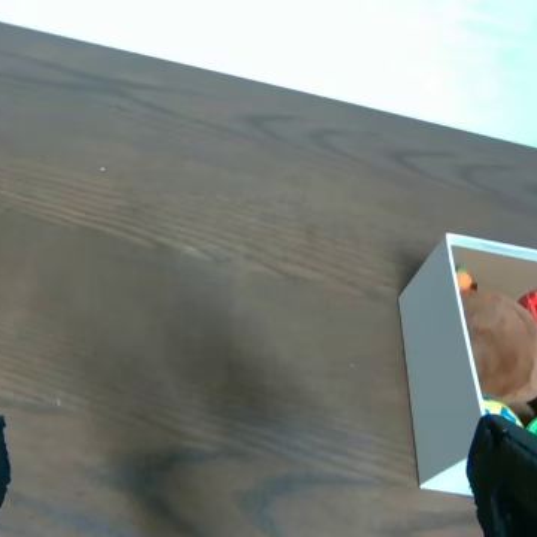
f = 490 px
How much do the fingers need to go left or right to get in line with the fuzzy brown plush @ column 501, row 325?

215 millimetres to the right

How far ahead, along the approach direction, is the fuzzy brown plush @ column 501, row 325 from the gripper fingers?

around 254 millimetres

